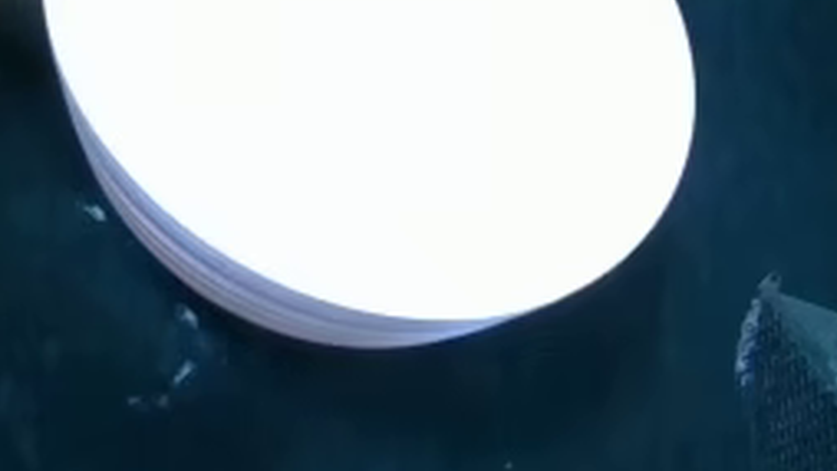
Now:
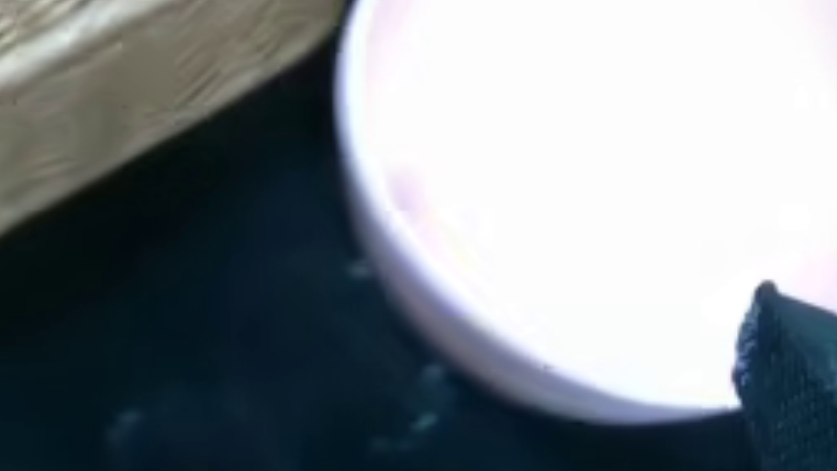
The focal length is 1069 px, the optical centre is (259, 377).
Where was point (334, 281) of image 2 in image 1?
[64, 226]
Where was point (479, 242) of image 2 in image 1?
[224, 172]
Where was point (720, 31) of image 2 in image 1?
out of view
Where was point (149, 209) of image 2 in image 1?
out of view
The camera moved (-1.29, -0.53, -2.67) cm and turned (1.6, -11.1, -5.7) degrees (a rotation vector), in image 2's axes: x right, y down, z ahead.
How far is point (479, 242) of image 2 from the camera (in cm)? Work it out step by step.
In image 1: (224, 172)
Lens distortion: small
Without the rotation = (224, 172) rotated by (-1.6, 11.1, 5.7) degrees = (451, 208)
Parallax in y = 208 - 242 = -34 px
Pixels from centre = 208 - 377 = -169 px
Depth = (focal length · move down - pixels from centre · move ahead) / parallax = (1069 · (-0.53) - (-169) · (-2.67)) / (-34) = (-566.57 - 451.23) / (-34) = -1017.8 / (-34) = 29.9 cm
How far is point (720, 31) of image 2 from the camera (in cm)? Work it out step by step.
In image 1: out of view, so can't triangulate
Depth ≈ 28.7 cm
